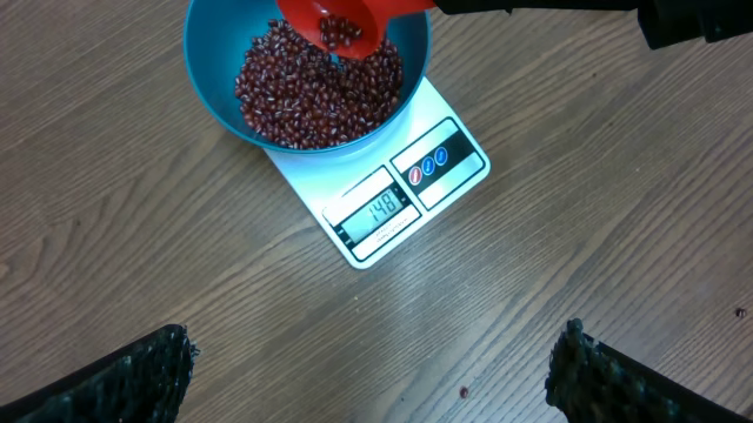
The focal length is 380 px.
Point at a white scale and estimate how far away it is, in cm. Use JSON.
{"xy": [374, 188], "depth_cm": 32.9}
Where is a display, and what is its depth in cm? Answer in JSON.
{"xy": [374, 213], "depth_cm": 33.0}
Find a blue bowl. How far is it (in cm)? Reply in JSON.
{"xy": [224, 21], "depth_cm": 28.7}
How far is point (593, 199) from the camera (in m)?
0.353
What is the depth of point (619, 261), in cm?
34.6
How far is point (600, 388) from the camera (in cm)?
7.9
